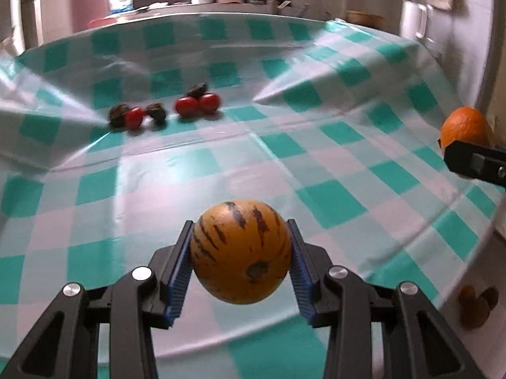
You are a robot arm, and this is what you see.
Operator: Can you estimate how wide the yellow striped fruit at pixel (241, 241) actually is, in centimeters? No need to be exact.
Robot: Around 4cm, I'd say.
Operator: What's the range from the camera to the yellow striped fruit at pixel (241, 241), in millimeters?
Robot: I'd estimate 89mm.
